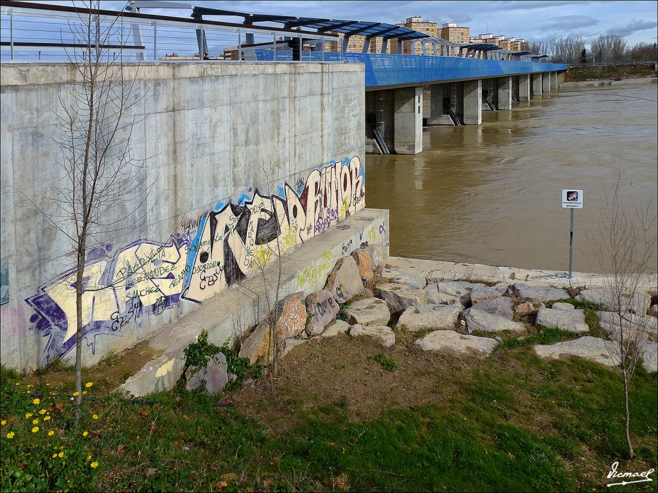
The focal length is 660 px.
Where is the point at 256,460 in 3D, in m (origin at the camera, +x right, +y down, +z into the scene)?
(-0.84, 2.49, 7.65)

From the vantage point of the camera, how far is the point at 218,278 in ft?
38.4

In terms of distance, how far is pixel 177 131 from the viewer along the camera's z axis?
34.1ft

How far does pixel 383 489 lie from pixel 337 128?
11400 millimetres

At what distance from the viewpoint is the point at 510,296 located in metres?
14.4

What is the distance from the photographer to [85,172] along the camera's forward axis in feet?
22.8

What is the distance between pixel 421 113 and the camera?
131 feet

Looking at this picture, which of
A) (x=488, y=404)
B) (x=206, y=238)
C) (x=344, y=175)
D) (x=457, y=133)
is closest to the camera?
(x=488, y=404)

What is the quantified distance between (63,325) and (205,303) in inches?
126

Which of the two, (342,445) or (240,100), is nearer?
(342,445)

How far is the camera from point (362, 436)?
8.45 metres

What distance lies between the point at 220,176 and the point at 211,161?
15.2 inches

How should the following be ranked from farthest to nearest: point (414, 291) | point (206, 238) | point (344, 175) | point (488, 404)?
point (344, 175)
point (414, 291)
point (206, 238)
point (488, 404)

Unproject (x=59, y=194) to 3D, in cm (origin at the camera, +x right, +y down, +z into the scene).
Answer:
(-335, -64, 818)

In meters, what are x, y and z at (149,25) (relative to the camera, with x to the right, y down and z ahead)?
(-2.78, -3.43, 10.20)

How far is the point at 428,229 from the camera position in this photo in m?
22.4

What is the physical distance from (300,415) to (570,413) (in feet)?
12.4

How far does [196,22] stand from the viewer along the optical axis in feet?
37.4

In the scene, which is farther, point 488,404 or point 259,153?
point 259,153

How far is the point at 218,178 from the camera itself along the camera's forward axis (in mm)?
11617

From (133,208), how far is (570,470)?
6.75m

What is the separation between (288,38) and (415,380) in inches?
373

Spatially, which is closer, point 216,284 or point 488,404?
point 488,404
